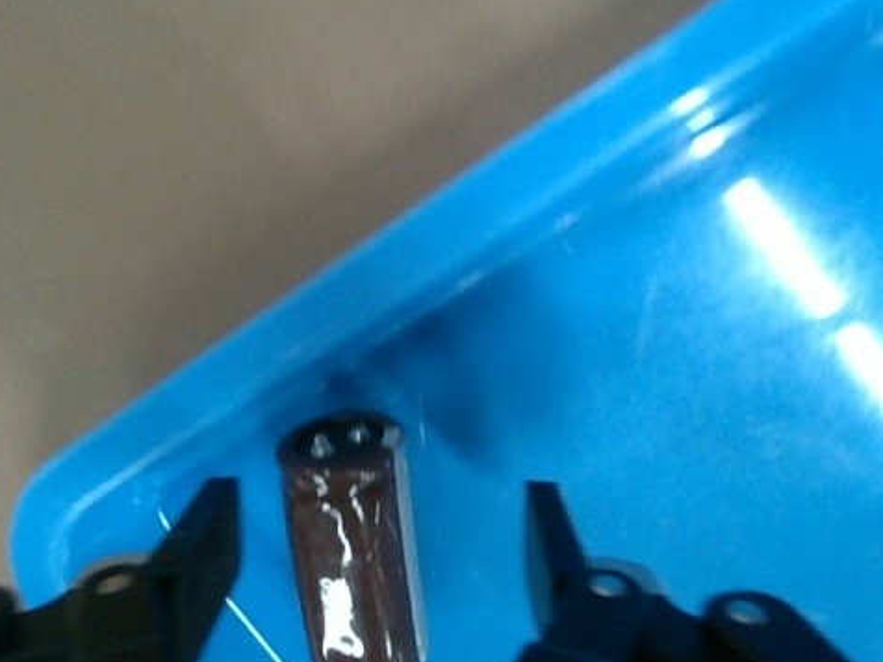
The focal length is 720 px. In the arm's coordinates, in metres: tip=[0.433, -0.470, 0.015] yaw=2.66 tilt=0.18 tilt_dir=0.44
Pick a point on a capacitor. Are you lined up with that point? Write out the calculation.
Capacitor: at (355, 551)
Where the gripper would land: (380, 539)
Offset right in the image ≈ -0.002 m
Offset up in the image ≈ 0.009 m
Image right, in the arm's axes = (cos(yaw), sin(yaw)) = (cos(2.66), sin(2.66)) = (-0.886, 0.463)
Image up, in the arm's axes = (-sin(yaw), cos(yaw)) = (-0.463, -0.886)
Move = offset right × image right + offset up × image up = -0.002 × (-0.886, 0.463) + 0.009 × (-0.463, -0.886) = (-0.002, -0.009) m
Target = tip + move = (0.433, -0.470) + (-0.002, -0.009) = (0.431, -0.479) m
Length of the move = √((-0.002)² + (-0.009)²) = 0.009 m
Lined up (within 0.02 m)? 0.009 < 0.02, so yes
